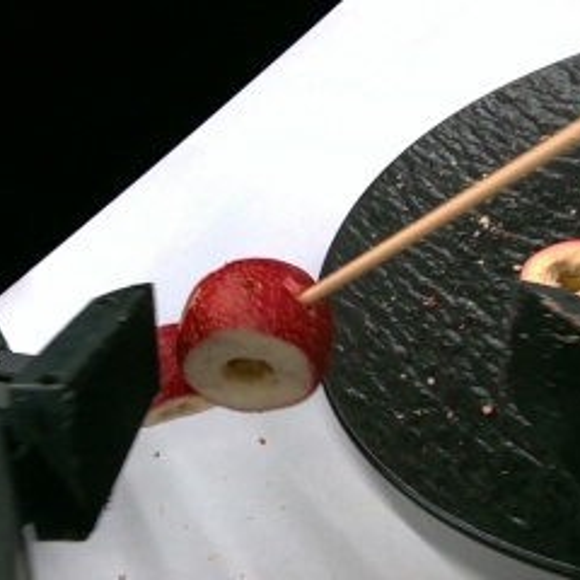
### The red cored fruit at [257, 337] width?
About 0.032 meters.

